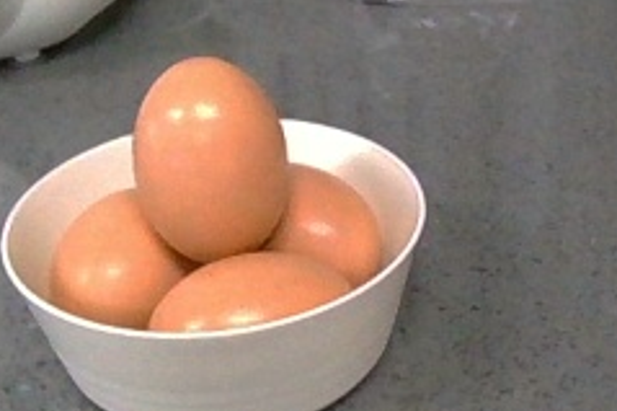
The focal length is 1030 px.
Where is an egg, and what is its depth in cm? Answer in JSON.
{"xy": [210, 156], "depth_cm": 27.1}
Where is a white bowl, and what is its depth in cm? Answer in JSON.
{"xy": [218, 383], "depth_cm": 25.5}
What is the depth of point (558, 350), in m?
0.311
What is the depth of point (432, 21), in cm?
55.9
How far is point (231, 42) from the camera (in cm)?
53.6
